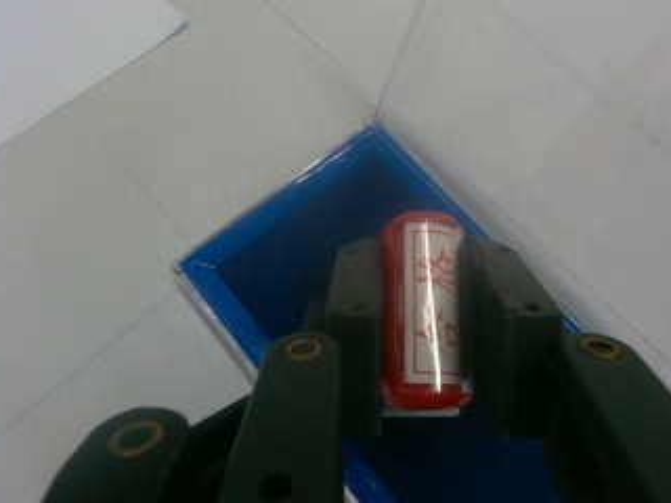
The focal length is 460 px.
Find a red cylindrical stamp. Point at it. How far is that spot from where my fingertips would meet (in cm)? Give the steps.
Where the fingertips would meet: pixel (419, 277), depth ≈ 11.2 cm
Red cylindrical stamp: pixel (424, 380), depth ≈ 8.5 cm
Forward = object depth - fingertip depth = 8.5 - 11.2 = -2.7 cm
Right of the fingertips ≈ -0.1 cm
Down from the fingertips ≈ 1.8 cm
Total distance = √(forward² + right² + down²) = √((-2.7)² + (-0.1)² + 1.8²) = 3.2 cm
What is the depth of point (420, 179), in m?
0.157
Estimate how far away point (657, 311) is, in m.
0.163
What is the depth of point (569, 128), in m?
0.184
